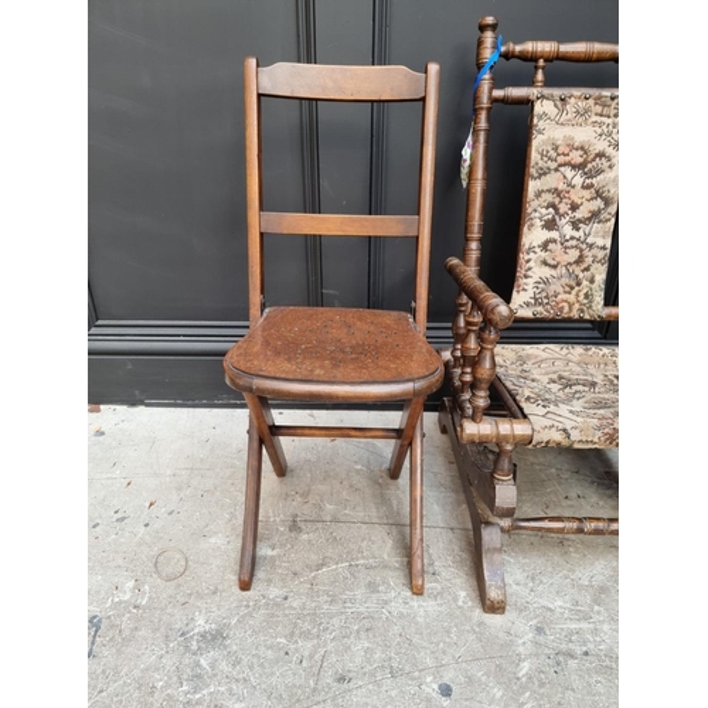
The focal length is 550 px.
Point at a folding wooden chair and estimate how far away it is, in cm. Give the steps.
Pixel: (334, 330)
Edges: (245, 589), (343, 67)
Span in the image = √((343 - 245)² + (589 - 67)²) = 531 px
Actual span ≈ 87.0 cm
Depth = focal length · actual span / span in the image = 550 · 87.0 / 531 = 90.1 cm
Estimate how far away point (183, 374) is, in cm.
137.2
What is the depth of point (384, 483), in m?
1.138
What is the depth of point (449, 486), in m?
1.136
